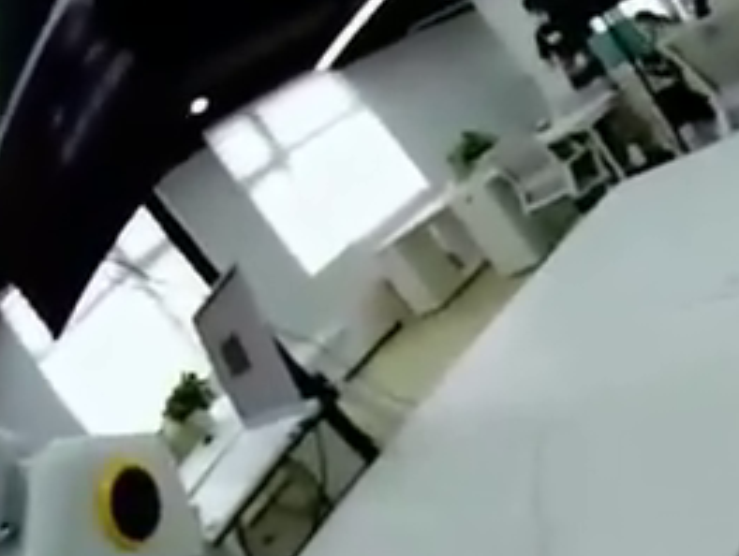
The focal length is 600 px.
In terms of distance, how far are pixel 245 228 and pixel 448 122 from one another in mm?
2285

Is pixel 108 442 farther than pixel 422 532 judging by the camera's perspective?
No

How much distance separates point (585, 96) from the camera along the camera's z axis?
388.3 cm

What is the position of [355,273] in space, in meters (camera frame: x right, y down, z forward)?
(-0.128, -0.040, 5.340)

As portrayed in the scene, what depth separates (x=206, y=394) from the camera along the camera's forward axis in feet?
10.823

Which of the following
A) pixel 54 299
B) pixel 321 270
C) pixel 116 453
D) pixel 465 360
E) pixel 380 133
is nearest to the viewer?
pixel 116 453

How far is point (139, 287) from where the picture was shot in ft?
15.548

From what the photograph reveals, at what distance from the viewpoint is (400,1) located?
5.491 meters

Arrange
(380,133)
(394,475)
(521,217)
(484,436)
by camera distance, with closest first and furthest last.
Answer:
(484,436) → (394,475) → (521,217) → (380,133)

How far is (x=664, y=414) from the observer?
422 millimetres

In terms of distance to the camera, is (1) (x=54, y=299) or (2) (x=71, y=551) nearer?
(2) (x=71, y=551)

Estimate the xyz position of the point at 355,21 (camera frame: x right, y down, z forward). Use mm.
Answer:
(-276, -2438, 5336)

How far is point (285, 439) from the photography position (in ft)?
2.729

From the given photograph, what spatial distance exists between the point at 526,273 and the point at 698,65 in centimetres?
235.7

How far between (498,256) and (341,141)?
7.533 feet

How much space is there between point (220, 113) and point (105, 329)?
7.219ft

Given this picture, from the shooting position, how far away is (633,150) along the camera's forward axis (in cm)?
372.0

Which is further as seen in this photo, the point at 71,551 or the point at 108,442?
the point at 108,442

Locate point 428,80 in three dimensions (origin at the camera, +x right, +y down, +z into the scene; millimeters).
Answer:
(504, -2075, 6003)

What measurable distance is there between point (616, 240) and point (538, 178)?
2792 millimetres

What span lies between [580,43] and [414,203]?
2.520 metres

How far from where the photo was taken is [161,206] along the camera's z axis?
3.302 feet

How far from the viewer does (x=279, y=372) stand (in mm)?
884
